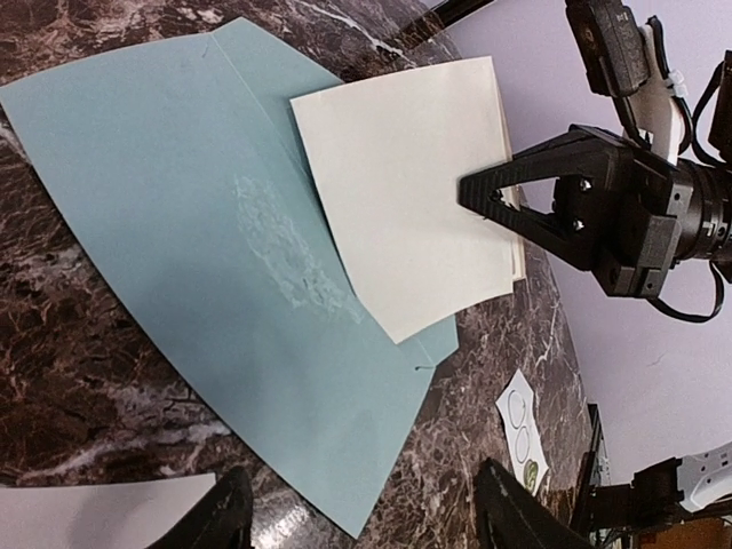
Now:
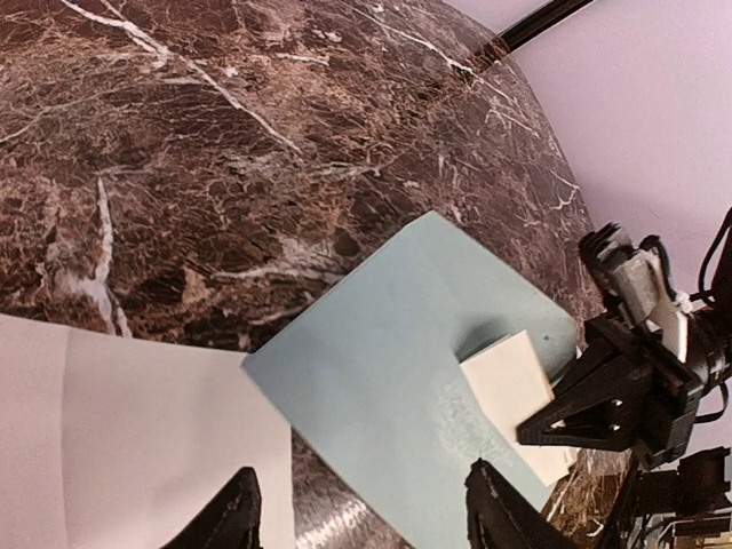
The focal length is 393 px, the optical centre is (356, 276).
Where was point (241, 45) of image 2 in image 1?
[55, 47]
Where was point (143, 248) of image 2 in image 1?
out of view
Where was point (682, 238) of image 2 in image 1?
hidden
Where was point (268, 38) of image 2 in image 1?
[102, 29]
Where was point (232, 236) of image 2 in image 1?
[34, 408]
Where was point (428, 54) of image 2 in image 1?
[347, 33]
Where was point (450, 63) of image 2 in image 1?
[375, 44]
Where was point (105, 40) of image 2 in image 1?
out of view
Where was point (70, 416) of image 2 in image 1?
out of view
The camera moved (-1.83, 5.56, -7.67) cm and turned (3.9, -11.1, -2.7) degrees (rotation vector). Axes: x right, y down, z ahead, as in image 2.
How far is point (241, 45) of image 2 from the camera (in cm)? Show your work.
Match in image 1: (55, 47)
Lens distortion: too large to triangulate
Depth ≈ 20.1 cm
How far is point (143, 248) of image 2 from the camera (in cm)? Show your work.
Match in image 1: out of view, so can't triangulate
Depth ≈ 14.0 cm
